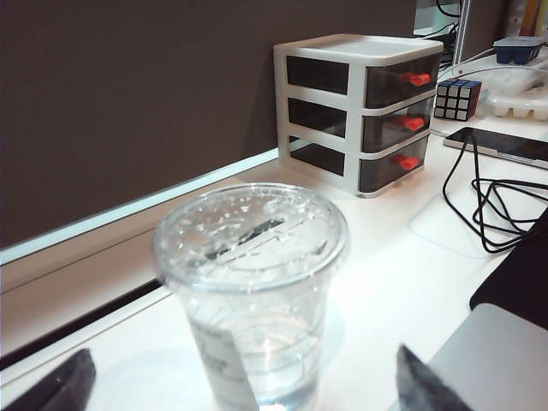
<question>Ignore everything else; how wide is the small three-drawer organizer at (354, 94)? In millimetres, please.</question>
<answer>Approximately 190 mm.</answer>
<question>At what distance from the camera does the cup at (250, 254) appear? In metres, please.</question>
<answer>Approximately 0.171 m.</answer>
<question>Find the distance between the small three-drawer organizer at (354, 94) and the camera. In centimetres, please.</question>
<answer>Approximately 41.2 cm.</answer>
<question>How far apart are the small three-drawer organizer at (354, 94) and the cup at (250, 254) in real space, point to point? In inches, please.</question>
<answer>Approximately 11.6 in.</answer>
